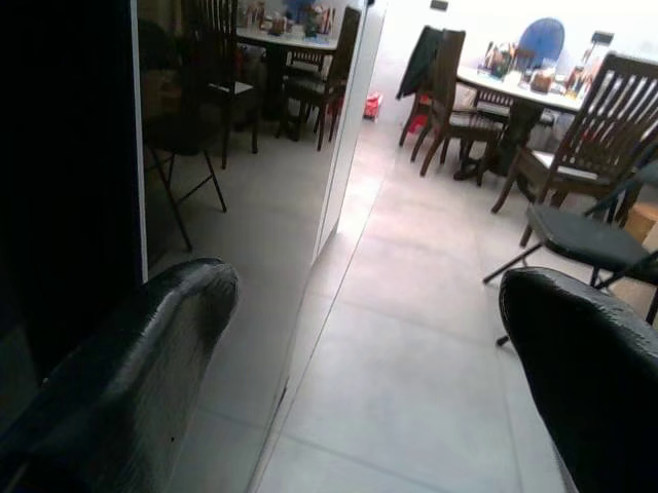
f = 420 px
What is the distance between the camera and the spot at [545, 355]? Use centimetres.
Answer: 8.4
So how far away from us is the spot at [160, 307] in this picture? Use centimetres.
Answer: 7.1
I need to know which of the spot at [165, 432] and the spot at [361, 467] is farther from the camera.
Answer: spot at [361, 467]
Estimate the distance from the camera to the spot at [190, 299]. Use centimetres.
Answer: 7.7
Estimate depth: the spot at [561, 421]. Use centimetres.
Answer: 7.9
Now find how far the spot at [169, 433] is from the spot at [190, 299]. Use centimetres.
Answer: 2.3
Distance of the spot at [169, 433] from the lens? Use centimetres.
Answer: 6.8
